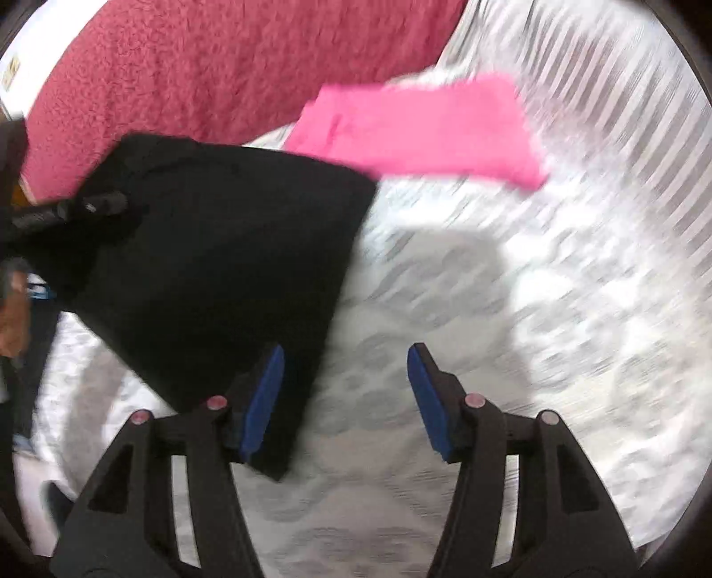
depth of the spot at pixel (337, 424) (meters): 0.15
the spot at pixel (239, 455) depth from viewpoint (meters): 0.06
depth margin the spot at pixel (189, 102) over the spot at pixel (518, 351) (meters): 0.19
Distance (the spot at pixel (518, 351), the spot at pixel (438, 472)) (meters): 0.09
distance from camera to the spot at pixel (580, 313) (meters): 0.14
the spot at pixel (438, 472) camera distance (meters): 0.12
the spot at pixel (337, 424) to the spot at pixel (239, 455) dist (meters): 0.10
